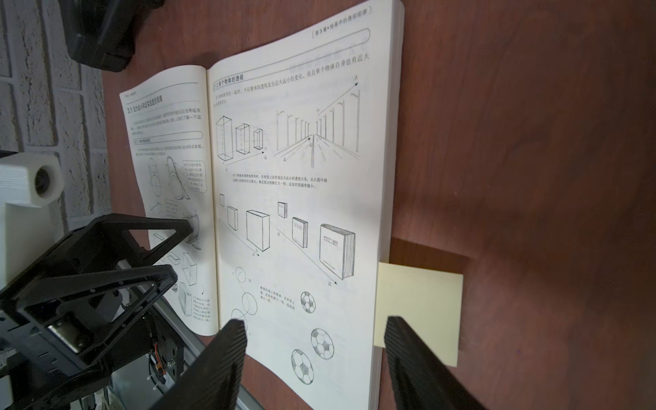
**Question:** Would moving the sticky note rightward in the camera view bring it horizontally closer to the open drawing book?
**Answer:** no

**Question:** Taking the sticky note as zero, is the gripper's sideways error toward the camera's right or left?
**Answer:** left

